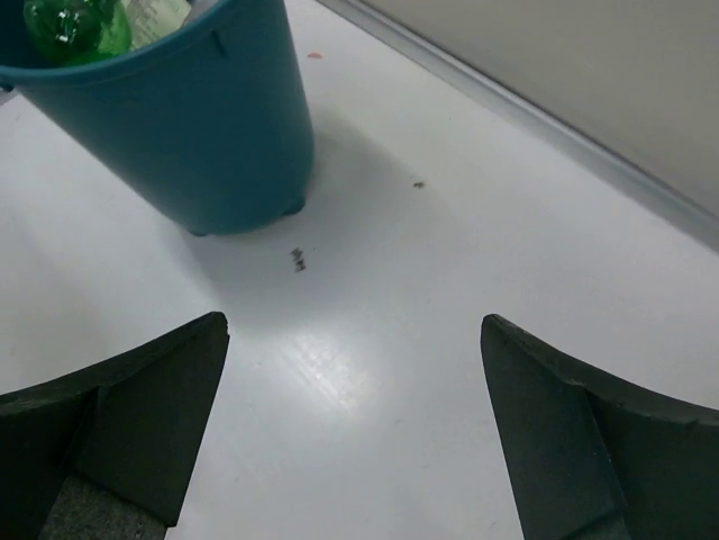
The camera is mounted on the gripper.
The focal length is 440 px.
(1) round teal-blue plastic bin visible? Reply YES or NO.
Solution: YES.
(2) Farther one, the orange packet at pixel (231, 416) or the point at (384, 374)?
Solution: Not in view.
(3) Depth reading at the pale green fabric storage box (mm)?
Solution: Not in frame.
